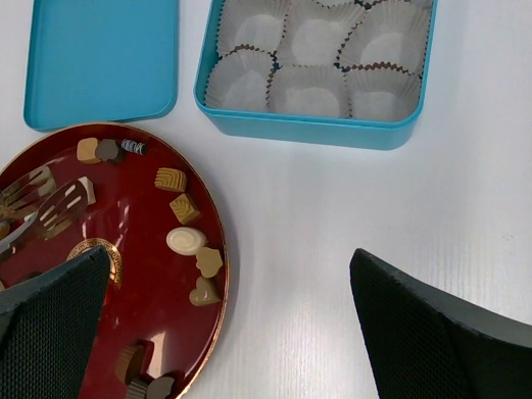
To push the teal lid toward the gripper, which side of it should your hand go on, right or left, as seen from the camera?
a) left
b) right
a)
Would shifting the gripper slightly leftward, as seen by the camera, bring it nearer to the teal lid?
a) yes
b) no
a)
